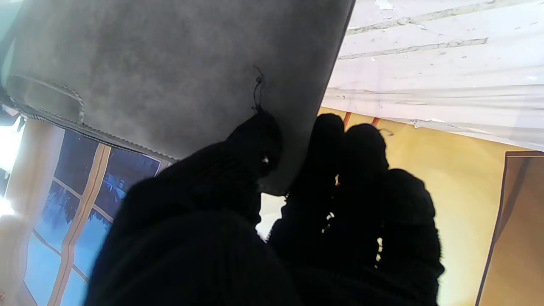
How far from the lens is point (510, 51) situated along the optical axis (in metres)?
0.20

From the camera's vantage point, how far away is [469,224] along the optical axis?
0.41 metres

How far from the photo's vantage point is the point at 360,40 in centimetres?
25.3

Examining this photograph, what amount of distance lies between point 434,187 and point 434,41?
32.6 centimetres

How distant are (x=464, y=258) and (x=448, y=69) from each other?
341mm

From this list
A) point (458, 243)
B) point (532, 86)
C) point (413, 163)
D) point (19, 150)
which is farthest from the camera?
point (19, 150)

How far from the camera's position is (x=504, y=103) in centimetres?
28.5

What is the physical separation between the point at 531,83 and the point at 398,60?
0.13 m

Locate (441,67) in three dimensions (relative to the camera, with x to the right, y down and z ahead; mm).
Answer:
(190, -97, 256)

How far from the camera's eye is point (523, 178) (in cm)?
40.2

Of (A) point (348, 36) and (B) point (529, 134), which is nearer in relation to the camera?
(A) point (348, 36)

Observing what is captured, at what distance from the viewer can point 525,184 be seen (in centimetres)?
39.8

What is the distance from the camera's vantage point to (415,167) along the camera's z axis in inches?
18.37

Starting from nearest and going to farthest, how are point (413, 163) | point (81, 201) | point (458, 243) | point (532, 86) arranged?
point (532, 86) → point (458, 243) → point (413, 163) → point (81, 201)

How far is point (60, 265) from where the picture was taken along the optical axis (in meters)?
0.78

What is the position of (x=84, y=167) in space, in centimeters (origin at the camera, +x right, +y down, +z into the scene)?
(-65.8, 4.2, 81.5)

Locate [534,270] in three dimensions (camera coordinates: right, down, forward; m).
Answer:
(0.431, 0.187, 0.367)

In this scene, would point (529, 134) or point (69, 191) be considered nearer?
point (529, 134)

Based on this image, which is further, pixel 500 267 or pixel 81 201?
pixel 81 201

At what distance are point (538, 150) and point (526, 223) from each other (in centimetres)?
13.0

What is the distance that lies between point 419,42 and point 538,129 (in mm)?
269

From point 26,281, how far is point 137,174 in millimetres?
678

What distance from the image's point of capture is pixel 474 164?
43.5 centimetres
